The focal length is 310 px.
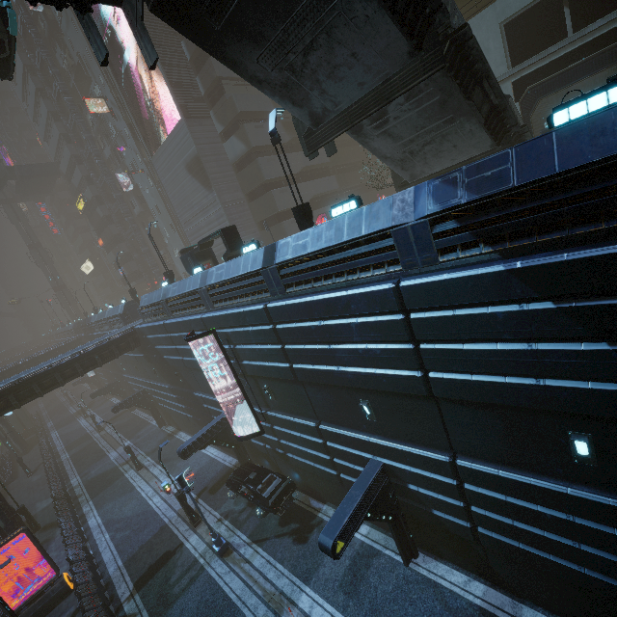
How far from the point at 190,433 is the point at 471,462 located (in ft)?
91.2

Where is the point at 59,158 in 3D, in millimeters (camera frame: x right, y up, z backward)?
(-39734, 23902, -49188)

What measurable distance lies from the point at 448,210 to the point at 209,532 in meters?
19.6

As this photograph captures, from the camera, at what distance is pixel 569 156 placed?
18.4 ft

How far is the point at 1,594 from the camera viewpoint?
19.1 metres

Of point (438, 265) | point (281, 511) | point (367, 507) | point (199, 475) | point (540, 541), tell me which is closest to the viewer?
point (438, 265)

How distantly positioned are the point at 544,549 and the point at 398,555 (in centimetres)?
646

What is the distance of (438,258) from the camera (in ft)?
25.2

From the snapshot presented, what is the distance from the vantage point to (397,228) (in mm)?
8023

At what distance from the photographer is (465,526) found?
1055 centimetres

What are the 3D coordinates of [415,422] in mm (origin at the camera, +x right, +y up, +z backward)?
(3548, -3804, -10273)

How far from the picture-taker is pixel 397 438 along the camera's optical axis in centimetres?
1116

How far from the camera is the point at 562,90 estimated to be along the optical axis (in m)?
18.2

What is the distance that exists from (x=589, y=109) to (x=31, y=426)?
7133 cm

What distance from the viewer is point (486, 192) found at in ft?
21.5

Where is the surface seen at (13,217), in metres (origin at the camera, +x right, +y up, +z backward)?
(-56.54, 17.49, -59.22)

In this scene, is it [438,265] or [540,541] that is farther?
[540,541]

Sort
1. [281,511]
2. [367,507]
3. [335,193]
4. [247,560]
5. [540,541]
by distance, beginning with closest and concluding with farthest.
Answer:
1. [540,541]
2. [367,507]
3. [247,560]
4. [281,511]
5. [335,193]

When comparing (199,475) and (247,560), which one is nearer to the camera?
(247,560)

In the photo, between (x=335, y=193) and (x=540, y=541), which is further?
(x=335, y=193)

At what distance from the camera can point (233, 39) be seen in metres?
8.35

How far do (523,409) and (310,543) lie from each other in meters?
13.0

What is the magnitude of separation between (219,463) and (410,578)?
1637cm
